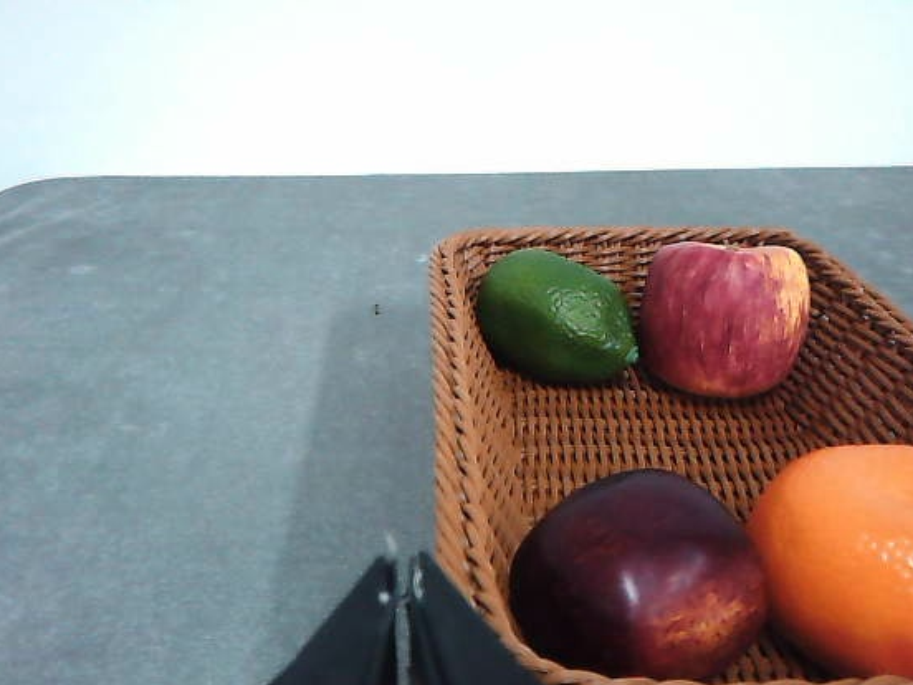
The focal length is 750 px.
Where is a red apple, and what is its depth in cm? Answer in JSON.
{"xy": [723, 316], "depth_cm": 31.8}
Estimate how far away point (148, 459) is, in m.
0.343
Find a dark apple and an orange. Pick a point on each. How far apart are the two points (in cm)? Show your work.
Dark apple: at (637, 573), depth ≈ 19.3 cm
Orange: at (844, 558), depth ≈ 20.1 cm
Offset in the image plane ≈ 5.7 cm
Depth offset = 20.1 - 19.3 = 0.8 cm
Straight-line distance = √(offset in the image plane² + depth offset²) = √(5.7² + 0.8²) = 5.8 cm
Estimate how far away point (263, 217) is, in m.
0.615
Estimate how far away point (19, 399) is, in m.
0.387
